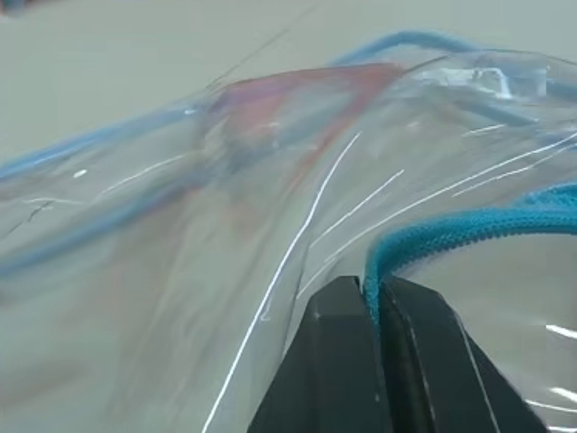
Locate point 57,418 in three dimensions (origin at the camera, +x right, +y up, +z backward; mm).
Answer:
(-58, -51, -150)

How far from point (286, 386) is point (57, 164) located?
0.192m

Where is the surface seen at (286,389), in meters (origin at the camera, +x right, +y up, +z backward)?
(0.000, -0.020, -0.068)

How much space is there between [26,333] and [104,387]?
0.105 feet

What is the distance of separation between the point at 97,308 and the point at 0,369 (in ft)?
0.101

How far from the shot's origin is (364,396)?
6.4 cm

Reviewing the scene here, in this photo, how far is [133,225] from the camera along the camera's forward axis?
210 millimetres

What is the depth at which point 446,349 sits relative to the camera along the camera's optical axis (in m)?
0.070

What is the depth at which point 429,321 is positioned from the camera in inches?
2.96

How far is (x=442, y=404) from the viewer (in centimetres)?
6.3

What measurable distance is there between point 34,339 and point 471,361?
13.9 centimetres

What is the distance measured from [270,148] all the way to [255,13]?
160 mm

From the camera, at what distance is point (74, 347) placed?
169mm

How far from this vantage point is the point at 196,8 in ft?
1.237

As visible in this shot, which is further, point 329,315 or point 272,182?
point 272,182

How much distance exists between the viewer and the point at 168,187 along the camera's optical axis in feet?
0.741

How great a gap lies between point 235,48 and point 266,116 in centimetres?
8.3

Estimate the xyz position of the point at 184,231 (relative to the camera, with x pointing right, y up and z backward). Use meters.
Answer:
(-0.035, -0.005, -0.208)

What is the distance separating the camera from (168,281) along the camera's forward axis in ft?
0.623

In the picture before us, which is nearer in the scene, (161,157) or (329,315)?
(329,315)
